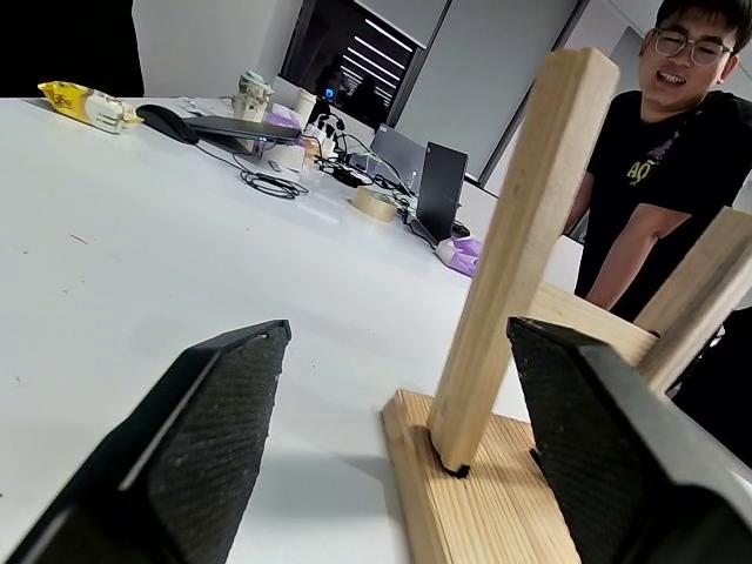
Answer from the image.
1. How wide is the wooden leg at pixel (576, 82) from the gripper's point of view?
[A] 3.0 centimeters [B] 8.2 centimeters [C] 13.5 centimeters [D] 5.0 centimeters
A
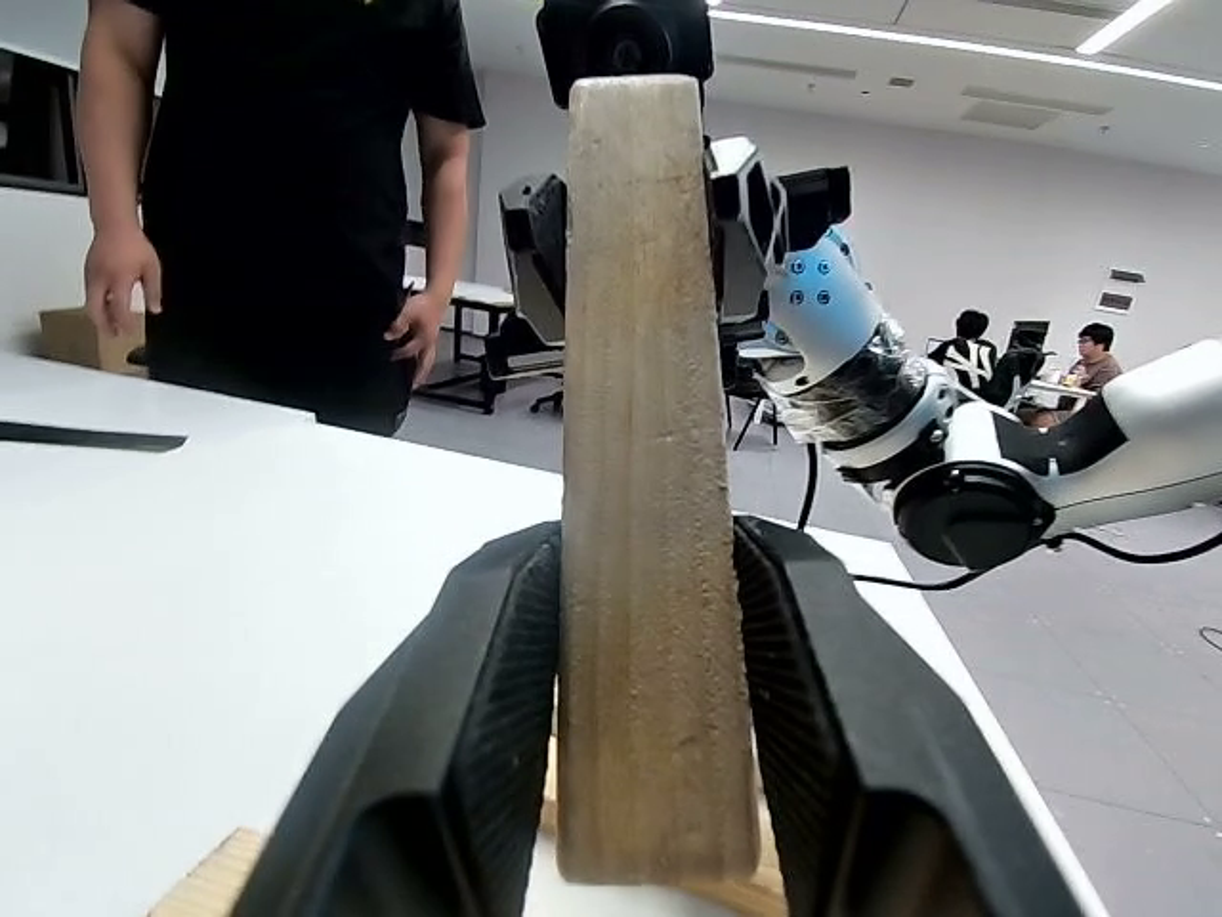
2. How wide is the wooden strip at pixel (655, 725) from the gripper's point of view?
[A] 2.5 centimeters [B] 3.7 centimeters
A
